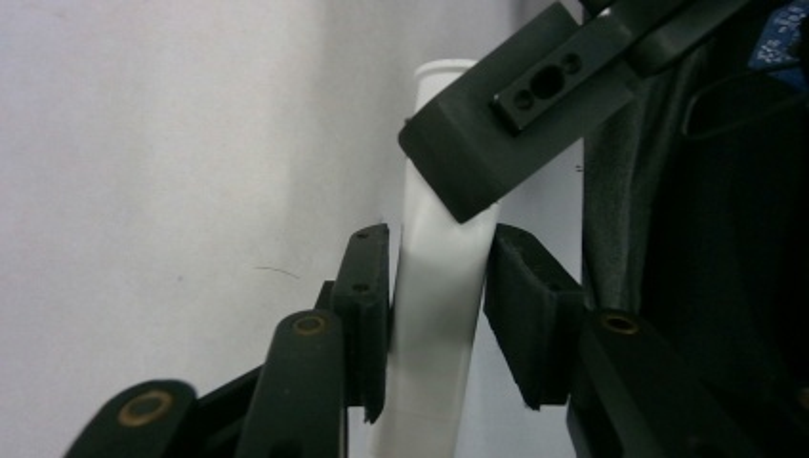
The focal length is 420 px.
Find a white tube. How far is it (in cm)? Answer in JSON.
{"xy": [445, 245], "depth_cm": 8.6}
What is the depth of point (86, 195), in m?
0.129
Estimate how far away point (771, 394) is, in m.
0.216
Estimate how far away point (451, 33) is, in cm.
15.9
